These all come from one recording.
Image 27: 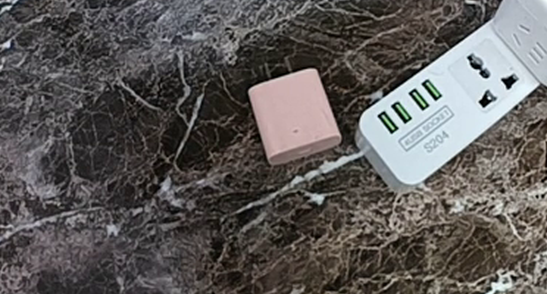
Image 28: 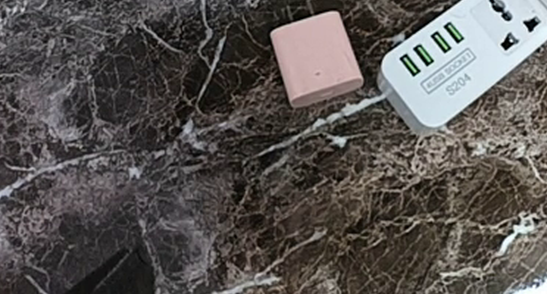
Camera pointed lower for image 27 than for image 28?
No

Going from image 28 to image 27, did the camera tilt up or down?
Up

